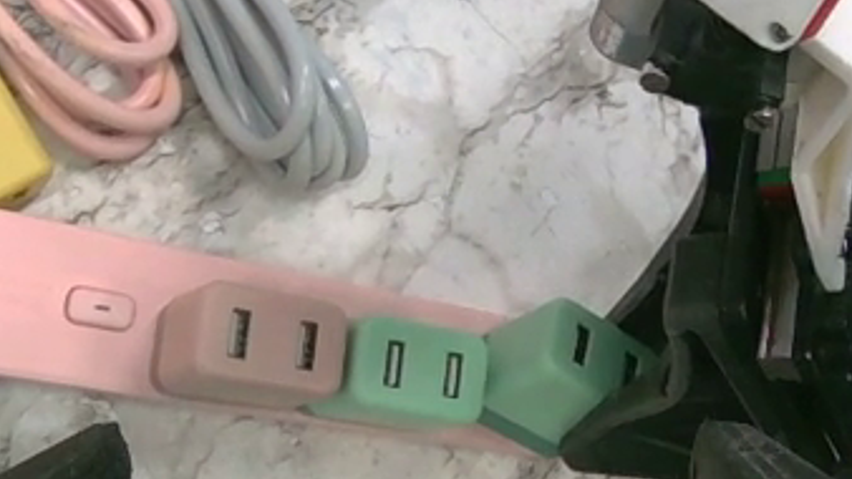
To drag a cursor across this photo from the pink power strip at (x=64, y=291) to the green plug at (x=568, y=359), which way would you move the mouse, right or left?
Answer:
right
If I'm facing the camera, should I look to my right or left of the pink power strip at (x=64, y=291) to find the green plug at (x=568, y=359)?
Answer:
left
